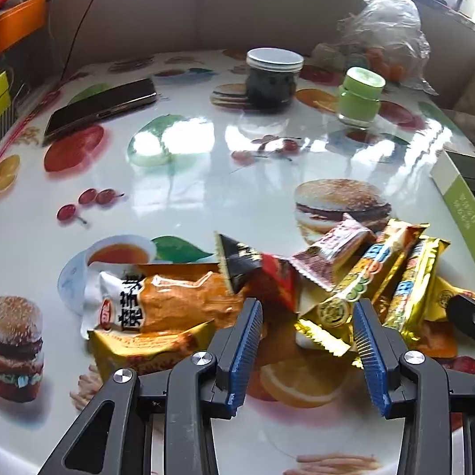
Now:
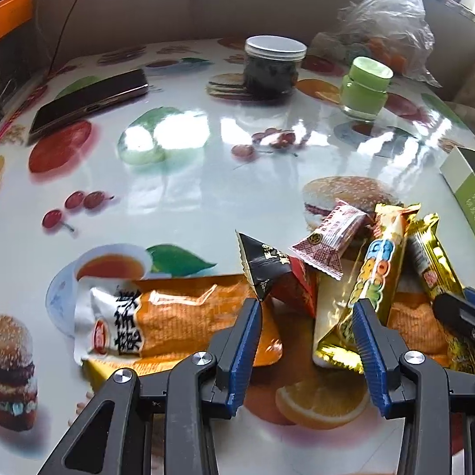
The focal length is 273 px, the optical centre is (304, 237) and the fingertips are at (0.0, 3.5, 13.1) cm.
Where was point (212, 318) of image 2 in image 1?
[207, 299]
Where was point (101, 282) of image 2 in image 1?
[109, 267]
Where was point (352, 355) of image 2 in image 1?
[339, 343]
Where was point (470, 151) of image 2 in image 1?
[460, 155]
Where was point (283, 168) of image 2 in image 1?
[278, 172]
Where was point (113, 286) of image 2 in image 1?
[120, 270]
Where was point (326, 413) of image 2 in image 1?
[307, 392]
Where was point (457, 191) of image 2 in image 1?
[446, 193]
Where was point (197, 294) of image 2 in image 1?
[194, 279]
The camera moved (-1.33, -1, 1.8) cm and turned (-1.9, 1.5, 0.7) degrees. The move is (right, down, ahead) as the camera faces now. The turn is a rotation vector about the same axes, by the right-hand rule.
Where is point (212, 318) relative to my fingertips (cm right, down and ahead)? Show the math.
Same point in image 1: (207, 299)
Lens distortion: small
Corrected for the turn = (207, 299) rotated by (1.9, -1.5, -0.7) degrees = (200, 291)
Shift in y = 291 - 318 = -27 px
Pixels from centre = 291 - 237 = 54 px
Depth = (focal length * move down - pixels from centre * move ahead) / shift = (273 * (-1) - 54 * 1.8) / (-27) = (-273 - 97.2) / (-27) = -370.2 / (-27) = 13.7 cm
Right of the camera ≈ -5.0 cm
Down from the camera ≈ 4.4 cm
From the fingertips = (right, down, depth) - fingertips = (-5.0, 4.4, 13.7) - (0.0, 3.5, 13.1) = (-5.0, 0.9, 0.6) cm
Between the fingers? maybe
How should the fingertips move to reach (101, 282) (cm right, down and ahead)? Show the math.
Same point in image 1: (109, 267)
Lens distortion: too large to triangulate
Depth ≈ 12.7 cm
Right of the camera ≈ -12.1 cm
Down from the camera ≈ 2.7 cm
From the fingertips = (right, down, depth) - fingertips = (-12.1, 2.7, 12.7) - (0.0, 3.5, 13.1) = (-12.1, -0.8, -0.4) cm
Between the fingers? no
